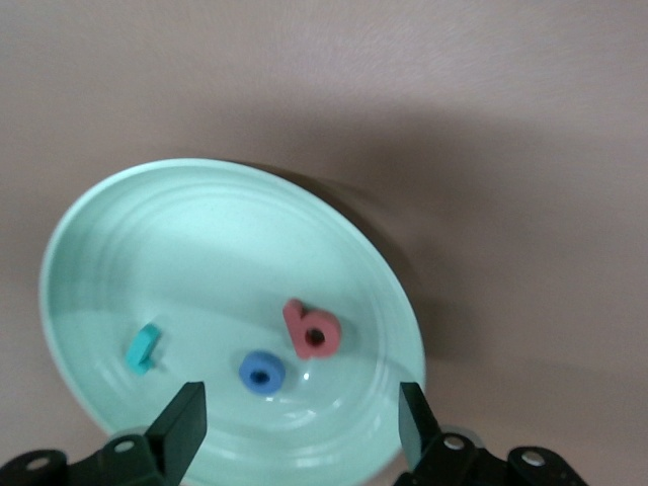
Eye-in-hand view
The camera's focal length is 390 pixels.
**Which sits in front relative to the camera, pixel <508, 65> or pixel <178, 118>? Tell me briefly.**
The nearer one is pixel <508, 65>.

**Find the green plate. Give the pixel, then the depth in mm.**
<122, 233>, 194mm

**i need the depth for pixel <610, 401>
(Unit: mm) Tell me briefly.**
Around 190mm.

